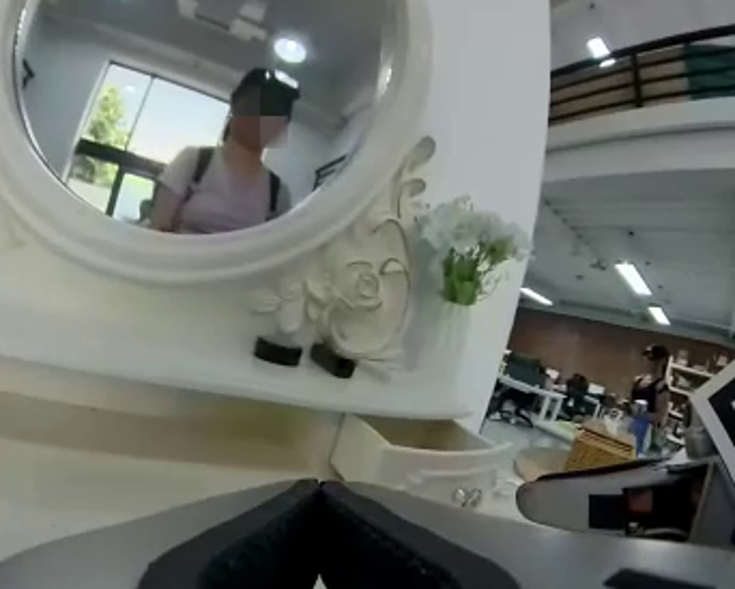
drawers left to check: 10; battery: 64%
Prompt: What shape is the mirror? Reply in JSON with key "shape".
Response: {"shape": "round"}

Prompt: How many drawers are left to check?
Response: There are 10 drawers left to check.

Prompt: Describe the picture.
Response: A gripper is in front of a white vanity with an ornate mirror, an open drawer and white flowers, with a workspace in the background.

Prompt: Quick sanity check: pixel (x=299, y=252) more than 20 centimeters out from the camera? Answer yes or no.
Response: yes

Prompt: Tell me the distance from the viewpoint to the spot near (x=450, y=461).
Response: The camera depth at the spot near (x=450, y=461) is 23.8 centimeters.

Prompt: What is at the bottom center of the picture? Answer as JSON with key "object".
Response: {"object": "gripper jaws"}

